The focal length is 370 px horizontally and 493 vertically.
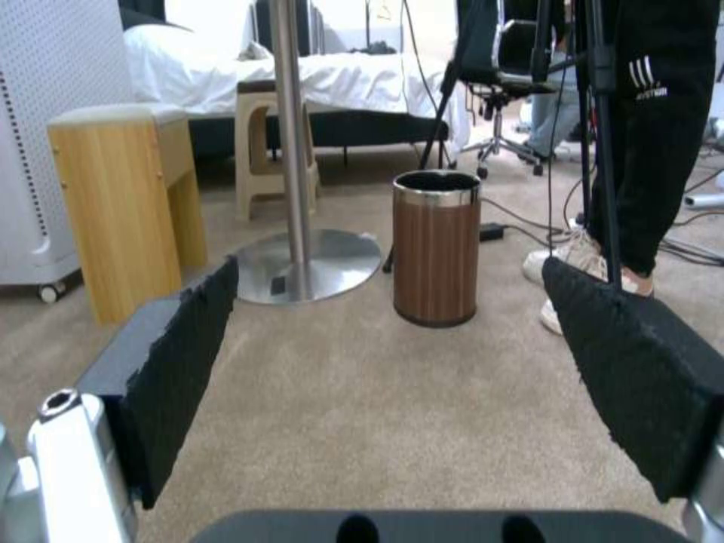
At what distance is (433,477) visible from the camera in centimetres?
57.4
